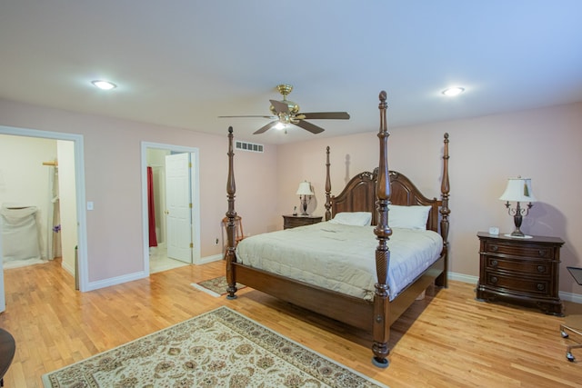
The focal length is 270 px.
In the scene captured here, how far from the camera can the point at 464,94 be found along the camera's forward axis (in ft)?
9.66

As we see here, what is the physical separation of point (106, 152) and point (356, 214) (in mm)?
3896

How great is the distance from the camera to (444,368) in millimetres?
2141

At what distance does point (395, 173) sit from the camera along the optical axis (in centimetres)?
453

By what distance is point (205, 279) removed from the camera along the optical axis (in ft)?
13.8

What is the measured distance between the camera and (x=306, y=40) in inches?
72.9

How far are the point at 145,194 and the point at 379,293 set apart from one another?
12.3ft

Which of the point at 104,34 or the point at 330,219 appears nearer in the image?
the point at 104,34

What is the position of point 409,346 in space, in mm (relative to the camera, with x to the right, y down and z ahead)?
(1052, 1354, 2434)

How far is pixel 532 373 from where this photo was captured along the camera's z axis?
2066mm

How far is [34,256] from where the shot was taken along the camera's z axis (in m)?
5.27

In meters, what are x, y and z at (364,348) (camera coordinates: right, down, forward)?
(0.64, 1.36, 2.42)

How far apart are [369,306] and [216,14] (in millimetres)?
2339

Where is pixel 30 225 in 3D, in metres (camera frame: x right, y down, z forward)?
(-4.93, 0.60, 5.20)

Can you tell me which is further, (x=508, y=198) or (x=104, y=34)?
(x=508, y=198)

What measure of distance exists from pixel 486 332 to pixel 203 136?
4849mm

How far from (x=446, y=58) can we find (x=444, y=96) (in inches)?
39.5

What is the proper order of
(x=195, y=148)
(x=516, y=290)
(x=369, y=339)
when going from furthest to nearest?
1. (x=195, y=148)
2. (x=516, y=290)
3. (x=369, y=339)

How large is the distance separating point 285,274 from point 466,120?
134 inches

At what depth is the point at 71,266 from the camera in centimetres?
447

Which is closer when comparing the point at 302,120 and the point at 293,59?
the point at 293,59

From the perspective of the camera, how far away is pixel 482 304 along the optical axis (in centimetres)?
330

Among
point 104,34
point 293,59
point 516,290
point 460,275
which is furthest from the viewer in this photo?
point 460,275
